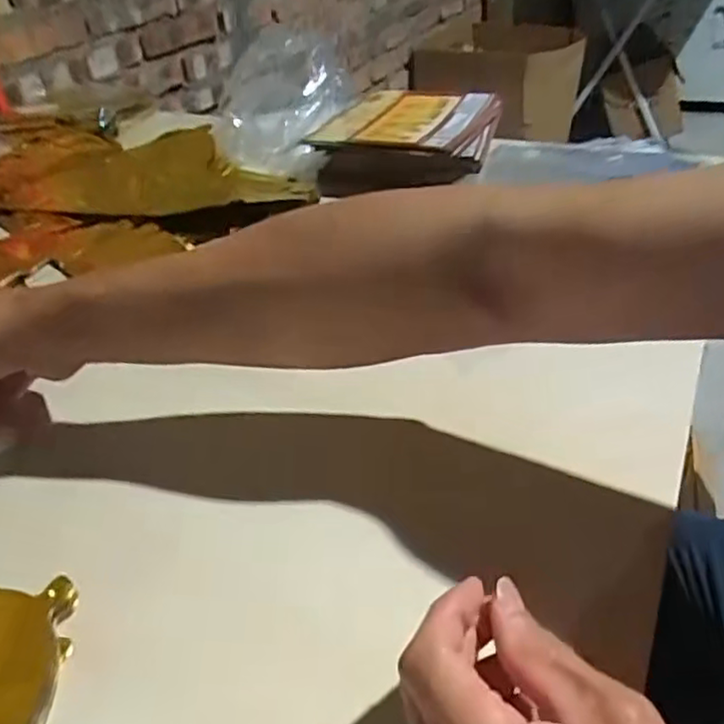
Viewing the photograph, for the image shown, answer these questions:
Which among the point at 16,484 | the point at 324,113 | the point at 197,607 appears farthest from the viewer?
the point at 324,113

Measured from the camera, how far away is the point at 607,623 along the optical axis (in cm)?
30.9

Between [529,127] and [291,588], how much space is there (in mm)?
2146

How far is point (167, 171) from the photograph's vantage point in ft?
2.897

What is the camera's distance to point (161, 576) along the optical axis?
0.354m

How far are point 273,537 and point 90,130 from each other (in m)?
0.811

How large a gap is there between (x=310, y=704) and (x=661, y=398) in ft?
0.901

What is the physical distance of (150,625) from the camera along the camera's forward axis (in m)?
0.333

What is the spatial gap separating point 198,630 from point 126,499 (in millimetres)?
104

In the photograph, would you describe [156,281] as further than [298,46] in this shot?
No

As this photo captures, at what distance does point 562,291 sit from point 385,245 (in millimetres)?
85

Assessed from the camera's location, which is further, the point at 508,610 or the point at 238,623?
the point at 238,623

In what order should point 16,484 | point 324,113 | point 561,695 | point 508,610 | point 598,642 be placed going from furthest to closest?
1. point 324,113
2. point 16,484
3. point 598,642
4. point 508,610
5. point 561,695

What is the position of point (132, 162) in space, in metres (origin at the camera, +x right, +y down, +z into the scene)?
(-0.296, -0.258, 0.882)

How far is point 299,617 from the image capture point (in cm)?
32.8

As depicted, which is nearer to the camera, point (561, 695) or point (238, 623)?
point (561, 695)

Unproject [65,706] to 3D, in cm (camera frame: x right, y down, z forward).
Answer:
(-12.9, 15.0, 29.9)

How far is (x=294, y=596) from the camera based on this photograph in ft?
1.111

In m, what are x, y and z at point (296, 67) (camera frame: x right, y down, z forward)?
(-0.076, -0.345, 0.788)

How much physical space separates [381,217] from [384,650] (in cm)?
20.1

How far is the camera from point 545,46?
81.80 inches

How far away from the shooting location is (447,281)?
1.034 ft

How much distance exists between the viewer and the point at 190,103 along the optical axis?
4.716ft
